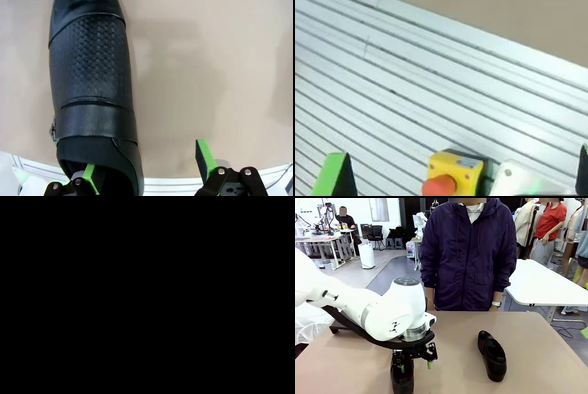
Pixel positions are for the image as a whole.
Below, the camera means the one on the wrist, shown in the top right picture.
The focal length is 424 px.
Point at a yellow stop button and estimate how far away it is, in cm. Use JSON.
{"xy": [446, 182], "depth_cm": 55.8}
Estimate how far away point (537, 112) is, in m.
0.578
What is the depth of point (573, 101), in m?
0.554
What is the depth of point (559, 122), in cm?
56.3
